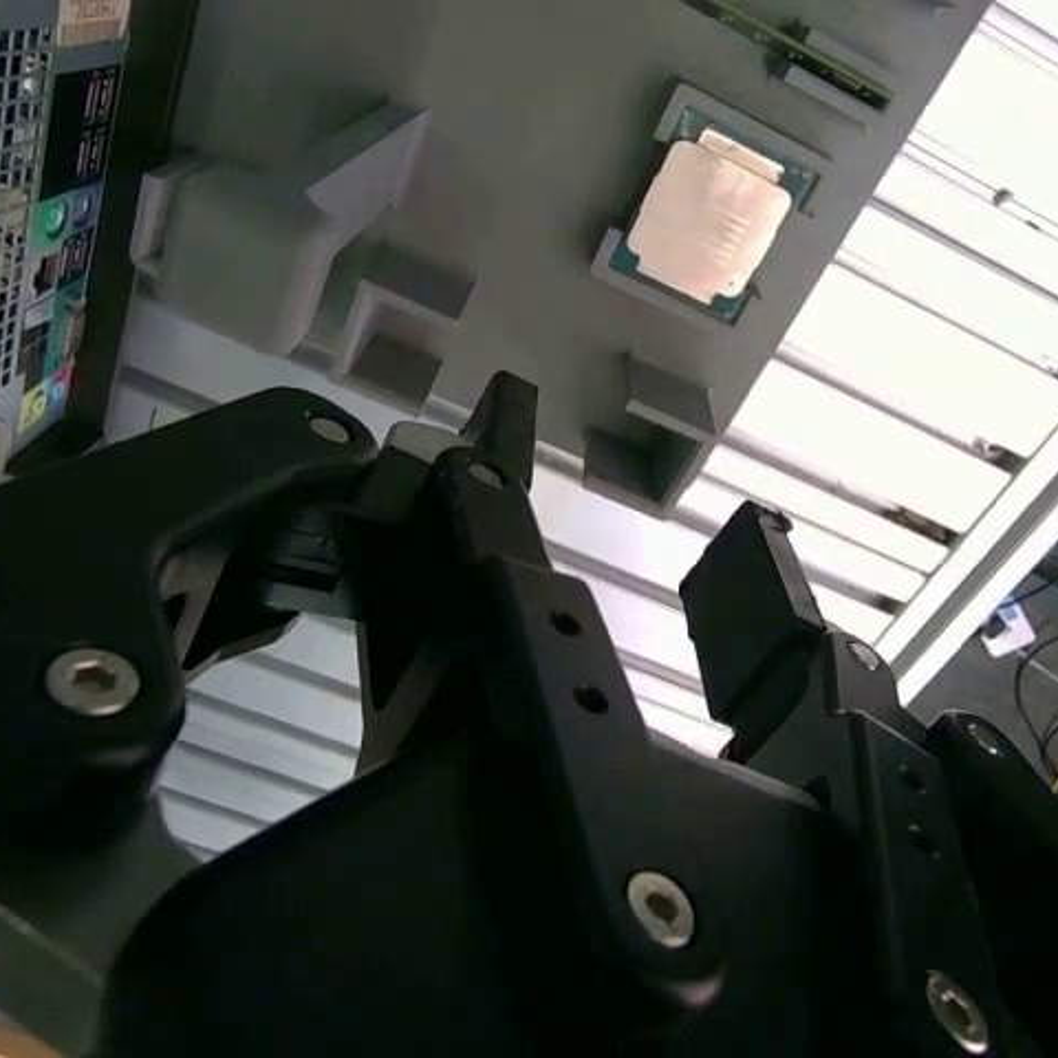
Not the length, the width: how wide is the small square cpu?
a) 4.4 centimeters b) 0.6 centimeters c) 2.3 centimeters d) 1.2 centimeters
a) 4.4 centimeters
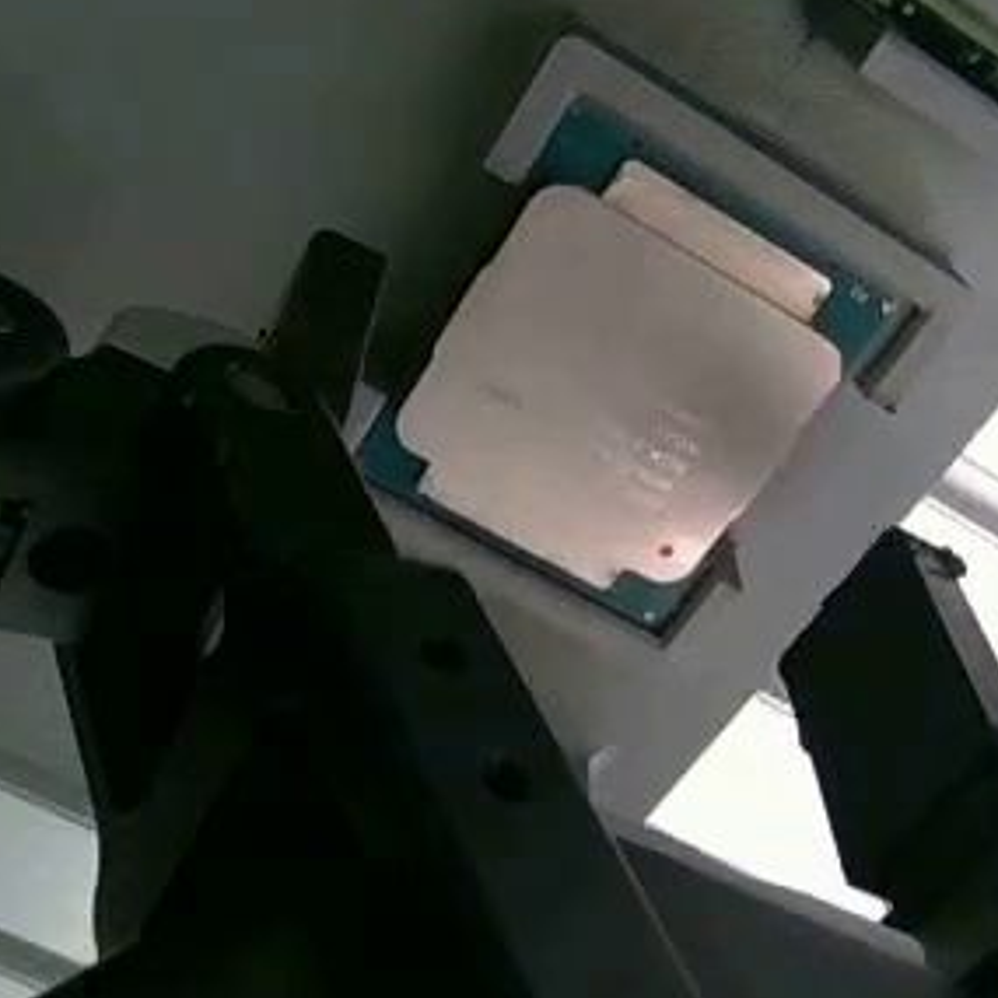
Not the length, the width: how wide is the small square silver-topped cpu?
a) 4.3 centimeters b) 2.3 centimeters
a) 4.3 centimeters
